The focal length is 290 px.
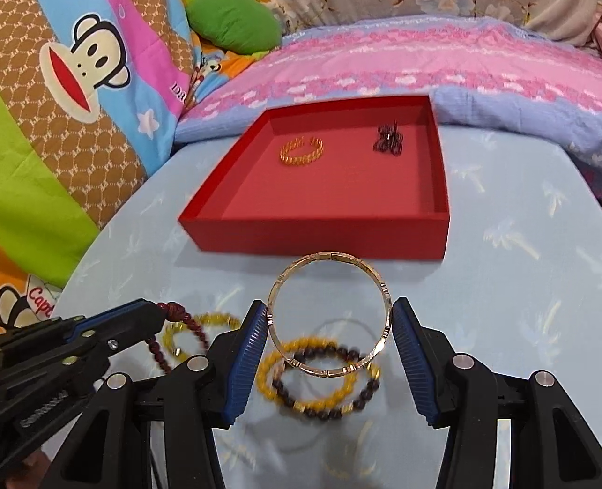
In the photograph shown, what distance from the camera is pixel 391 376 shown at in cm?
17.0

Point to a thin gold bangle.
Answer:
(329, 254)

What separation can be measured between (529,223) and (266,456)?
28.8cm

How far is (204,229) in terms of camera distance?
263 mm

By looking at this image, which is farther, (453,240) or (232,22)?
(232,22)

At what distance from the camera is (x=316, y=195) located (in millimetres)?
310

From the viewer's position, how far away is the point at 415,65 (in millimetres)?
454

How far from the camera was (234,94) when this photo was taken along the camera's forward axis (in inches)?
22.13

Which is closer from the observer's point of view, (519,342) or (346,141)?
(519,342)

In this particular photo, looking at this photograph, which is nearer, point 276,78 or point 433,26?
point 276,78

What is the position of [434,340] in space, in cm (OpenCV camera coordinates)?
(4.4, 3.3, 8.6)

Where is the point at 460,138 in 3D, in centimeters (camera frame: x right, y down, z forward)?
(20.1, -13.5, 31.2)

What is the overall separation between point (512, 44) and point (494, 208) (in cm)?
76.8

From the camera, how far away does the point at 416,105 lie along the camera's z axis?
33.3cm

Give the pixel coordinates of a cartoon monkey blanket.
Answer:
(48, 84)

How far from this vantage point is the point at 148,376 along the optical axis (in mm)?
218

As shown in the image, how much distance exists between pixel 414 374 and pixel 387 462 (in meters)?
0.103

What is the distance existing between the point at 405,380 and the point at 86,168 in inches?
19.74

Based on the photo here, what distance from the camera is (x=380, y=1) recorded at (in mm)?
766
